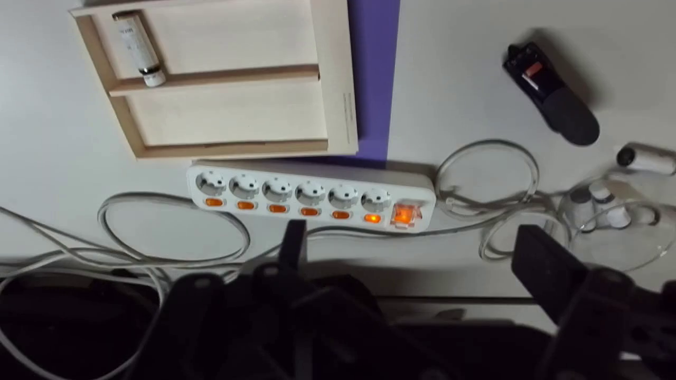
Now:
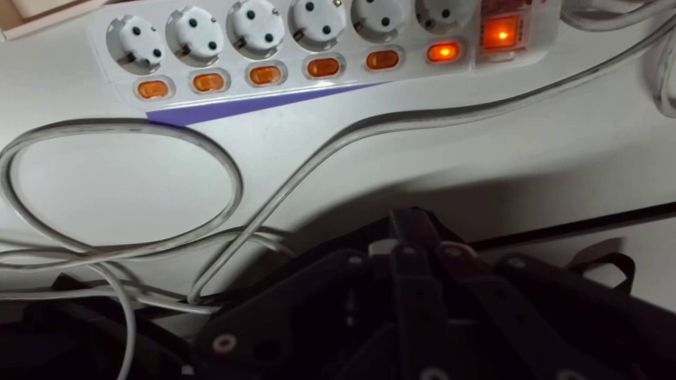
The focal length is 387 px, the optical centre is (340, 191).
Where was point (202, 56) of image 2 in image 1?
[245, 189]
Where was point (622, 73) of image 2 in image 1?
[470, 234]
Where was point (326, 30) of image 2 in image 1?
[314, 191]
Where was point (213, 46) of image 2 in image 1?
[252, 185]
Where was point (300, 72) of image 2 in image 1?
[296, 211]
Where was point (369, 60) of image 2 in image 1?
[333, 214]
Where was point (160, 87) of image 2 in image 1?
[218, 202]
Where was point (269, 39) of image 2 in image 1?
[283, 189]
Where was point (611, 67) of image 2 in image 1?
[463, 232]
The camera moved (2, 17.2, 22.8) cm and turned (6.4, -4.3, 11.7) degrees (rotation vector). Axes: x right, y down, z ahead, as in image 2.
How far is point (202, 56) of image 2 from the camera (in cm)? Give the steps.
Match in image 1: (245, 189)
Lens distortion: small
Corrected for the turn = (245, 189) rotated by (-6.4, 4.3, -11.7) degrees = (280, 248)
Disparity in y = 248 - 56 = 192 px
Pixels from centre = 248 - 191 = 57 px
Depth = (focal length · move down - pixels from centre · move ahead) / disparity = (387 · 17.2 - 57 · 22.8) / 192 = (6656.4 - 1299.6) / 192 = 5356.8 / 192 = 27.9 cm
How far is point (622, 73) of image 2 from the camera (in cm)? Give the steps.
Match in image 1: (470, 234)
Lens distortion: small
Corrected for the turn = (470, 234) rotated by (-6.4, 4.3, -11.7) degrees = (516, 248)
Disparity in y = 248 - 73 = 175 px
Pixels from centre = 248 - 191 = 57 px
Depth = (focal length · move down - pixels from centre · move ahead) / disparity = (387 · 17.2 - 57 · 22.8) / 175 = (6656.4 - 1299.6) / 175 = 5356.8 / 175 = 30.6 cm
